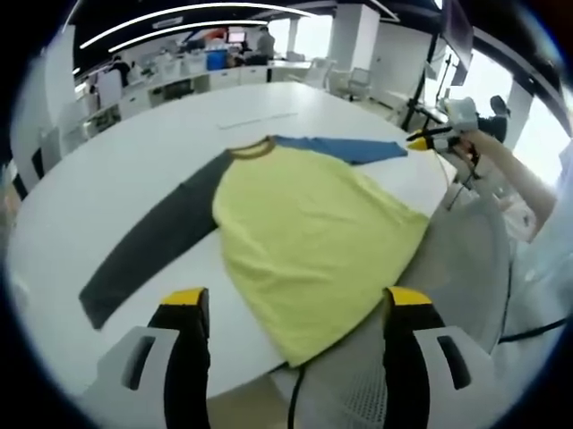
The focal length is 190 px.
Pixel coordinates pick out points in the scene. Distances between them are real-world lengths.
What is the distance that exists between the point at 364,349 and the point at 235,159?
0.431 m

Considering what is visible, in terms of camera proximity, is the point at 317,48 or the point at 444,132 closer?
the point at 444,132

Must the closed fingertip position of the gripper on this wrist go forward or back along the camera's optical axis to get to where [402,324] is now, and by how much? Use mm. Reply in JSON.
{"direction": "back", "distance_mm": 58}

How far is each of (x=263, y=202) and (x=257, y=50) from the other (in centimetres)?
497.4

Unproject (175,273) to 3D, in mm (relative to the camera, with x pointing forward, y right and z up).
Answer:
(222, -171, -91)

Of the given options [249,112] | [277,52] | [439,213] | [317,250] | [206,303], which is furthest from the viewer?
[277,52]

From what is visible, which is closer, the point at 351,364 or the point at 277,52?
the point at 351,364

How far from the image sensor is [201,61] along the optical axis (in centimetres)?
157.3

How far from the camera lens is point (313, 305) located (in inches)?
8.67

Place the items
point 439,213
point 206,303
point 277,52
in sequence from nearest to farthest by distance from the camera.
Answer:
point 206,303, point 439,213, point 277,52

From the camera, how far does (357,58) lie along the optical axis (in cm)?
300.6

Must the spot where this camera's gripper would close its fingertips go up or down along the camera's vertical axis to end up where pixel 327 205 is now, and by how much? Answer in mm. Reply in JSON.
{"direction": "up", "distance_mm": 59}

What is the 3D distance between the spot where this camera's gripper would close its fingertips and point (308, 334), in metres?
0.123

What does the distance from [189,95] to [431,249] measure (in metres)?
3.517

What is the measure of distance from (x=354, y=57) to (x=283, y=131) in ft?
13.567

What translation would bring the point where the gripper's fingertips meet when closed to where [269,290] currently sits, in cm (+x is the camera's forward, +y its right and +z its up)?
(10.3, -2.9, -5.3)

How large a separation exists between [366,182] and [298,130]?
278 millimetres

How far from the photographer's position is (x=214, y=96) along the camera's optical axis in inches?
31.36

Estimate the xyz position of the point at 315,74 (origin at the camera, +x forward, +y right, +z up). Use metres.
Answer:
(2.079, 0.285, 1.823)

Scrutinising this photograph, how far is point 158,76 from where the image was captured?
4.357 ft

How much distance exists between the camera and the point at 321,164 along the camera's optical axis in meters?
0.426

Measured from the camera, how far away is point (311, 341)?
0.186 meters

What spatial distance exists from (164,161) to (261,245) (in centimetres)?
35.7

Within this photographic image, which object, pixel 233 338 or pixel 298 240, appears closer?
pixel 233 338

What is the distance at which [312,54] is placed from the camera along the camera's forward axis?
4001mm

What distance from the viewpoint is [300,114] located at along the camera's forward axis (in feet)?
2.130

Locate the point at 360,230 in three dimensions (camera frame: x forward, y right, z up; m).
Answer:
(0.312, 0.113, -0.035)
